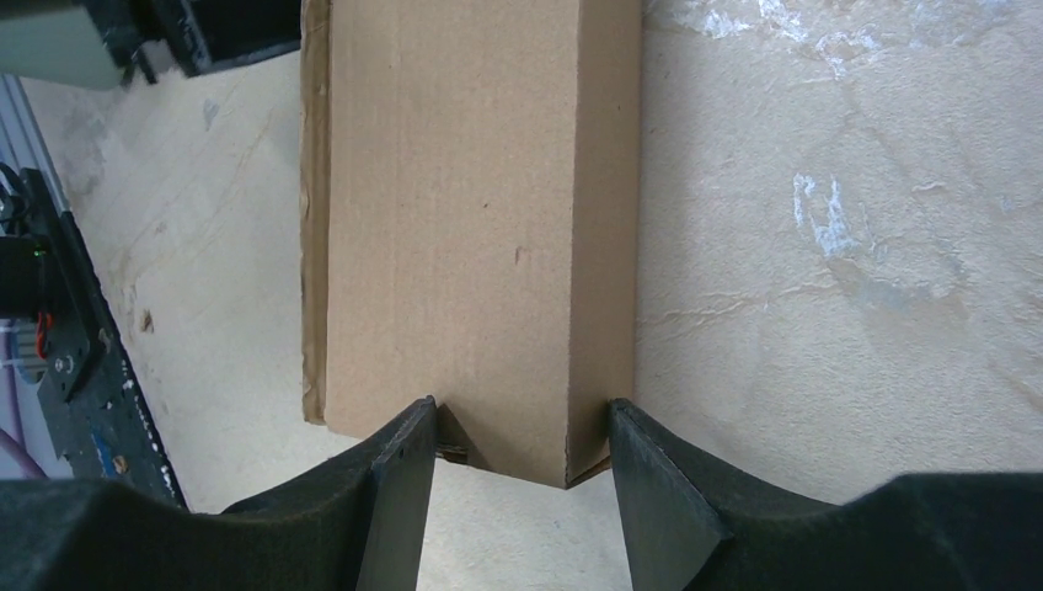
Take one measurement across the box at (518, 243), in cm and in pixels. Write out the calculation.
Actual size ≈ 10.8 cm
Endpoints: (303, 243), (635, 243)
Apparent size = 635 − 303 = 332 px
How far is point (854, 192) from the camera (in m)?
0.142
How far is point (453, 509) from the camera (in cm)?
21.4
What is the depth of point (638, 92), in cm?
16.9
